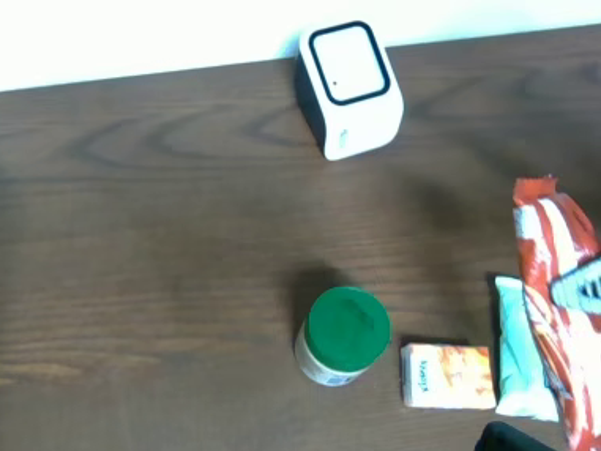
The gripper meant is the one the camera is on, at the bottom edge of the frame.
- Euclidean distance to the orange-red glossy packet at (589,344) from fingertips: 29.9 centimeters.
